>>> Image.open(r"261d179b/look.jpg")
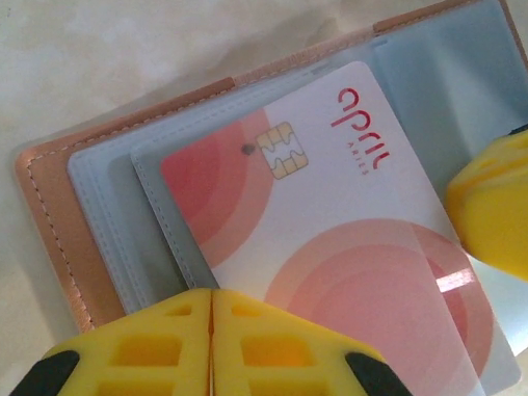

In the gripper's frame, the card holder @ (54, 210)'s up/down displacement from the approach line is 21 mm up.
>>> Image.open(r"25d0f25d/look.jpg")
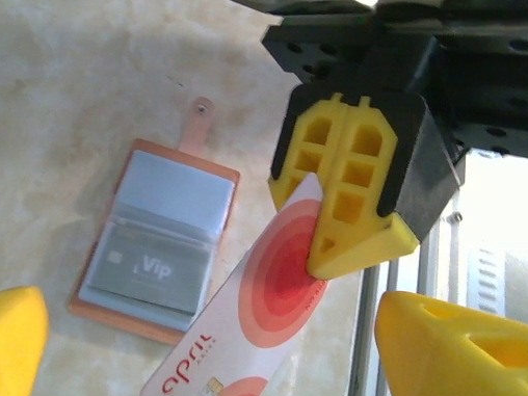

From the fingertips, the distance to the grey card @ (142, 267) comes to 249 mm.
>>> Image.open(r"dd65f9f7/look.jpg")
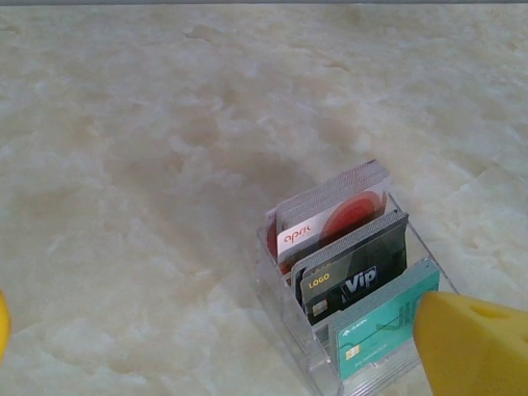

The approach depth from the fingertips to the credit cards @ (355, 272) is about 136 mm.
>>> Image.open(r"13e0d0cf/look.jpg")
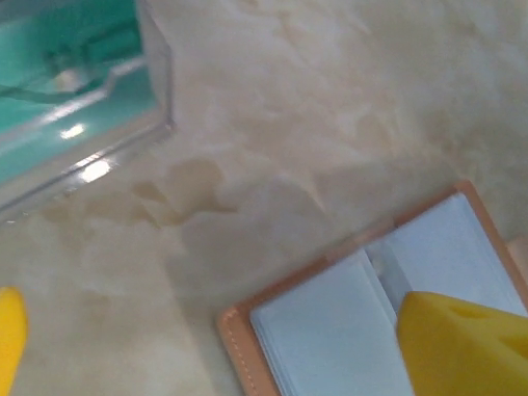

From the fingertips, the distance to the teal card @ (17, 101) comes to 92 mm.
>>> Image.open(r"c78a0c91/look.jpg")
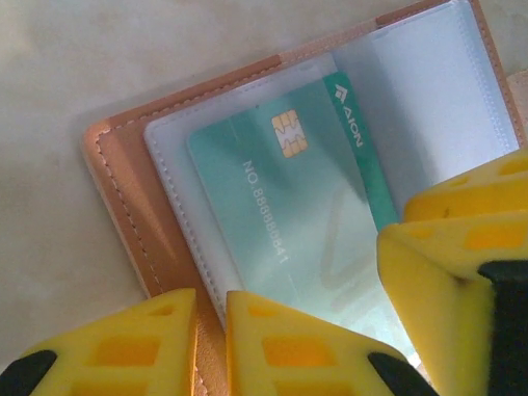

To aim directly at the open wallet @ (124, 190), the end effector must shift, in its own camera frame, up.
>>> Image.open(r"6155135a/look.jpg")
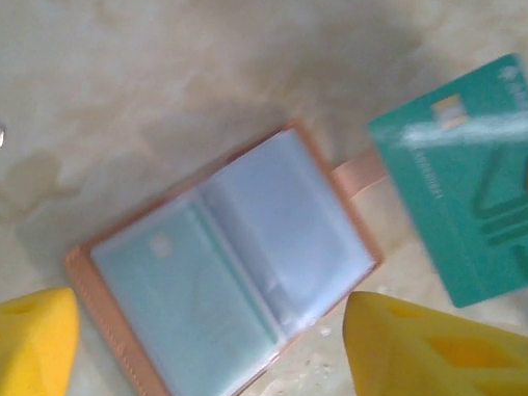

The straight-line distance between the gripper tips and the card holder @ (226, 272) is 119 mm.
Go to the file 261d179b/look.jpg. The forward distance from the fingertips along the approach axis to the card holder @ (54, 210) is 9 mm.
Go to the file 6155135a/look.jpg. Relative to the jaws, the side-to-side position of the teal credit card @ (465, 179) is 94 mm to the right.
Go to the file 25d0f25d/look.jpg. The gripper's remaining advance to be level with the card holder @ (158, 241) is 208 mm.
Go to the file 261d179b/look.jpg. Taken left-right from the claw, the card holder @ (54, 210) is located 36 mm to the left.
